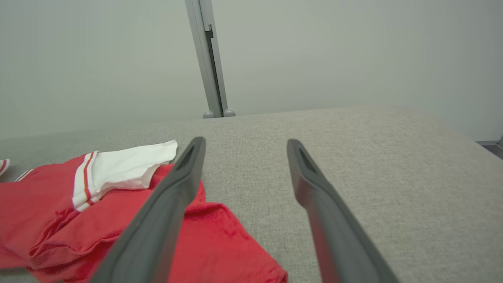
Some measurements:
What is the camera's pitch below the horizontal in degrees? 33
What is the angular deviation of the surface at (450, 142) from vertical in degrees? 90
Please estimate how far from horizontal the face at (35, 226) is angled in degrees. 16
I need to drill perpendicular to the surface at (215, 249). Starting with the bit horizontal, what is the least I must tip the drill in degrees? 74
